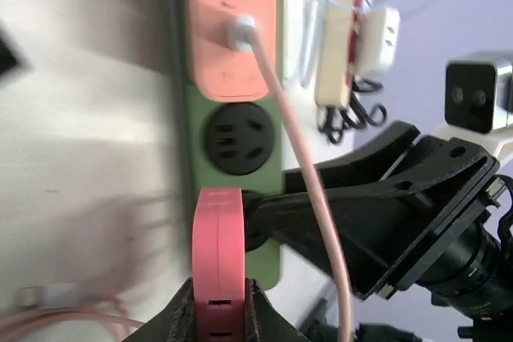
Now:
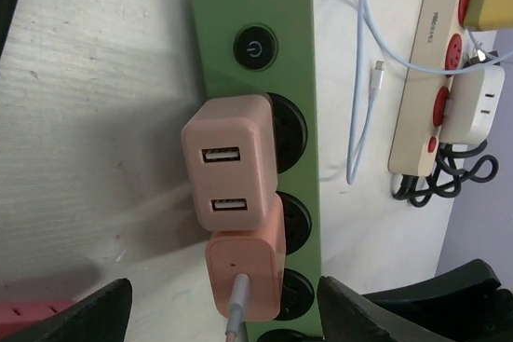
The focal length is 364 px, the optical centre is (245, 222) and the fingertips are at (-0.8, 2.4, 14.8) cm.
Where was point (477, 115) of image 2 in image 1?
[383, 45]
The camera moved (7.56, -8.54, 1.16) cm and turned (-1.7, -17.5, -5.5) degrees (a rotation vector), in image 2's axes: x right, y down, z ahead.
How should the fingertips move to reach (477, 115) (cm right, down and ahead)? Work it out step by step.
Same point in image 1: (383, 45)
Lens distortion: small
Without the rotation = (383, 45) rotated by (1.7, 17.5, 5.5) degrees = (558, 17)
Parallax in y = 17 - 115 = -98 px
Pixels from centre = 17 - 222 = -205 px
Depth = (focal length · move down - pixels from centre · move ahead) / parallax = (364 · (-8.54) - (-205) · 1.16) / (-98) = (-3108.56 - (-237.8)) / (-98) = -2870.76 / (-98) = 29.3 cm
Right of the camera ≈ 18.9 cm
Down from the camera ≈ -8.8 cm
From the fingertips = (right, down, depth) - fingertips = (18.9, -8.8, 29.3) - (-0.8, 2.4, 14.8) = (19.7, -11.2, 14.5) cm
Would the fingertips close on that exact spot? no
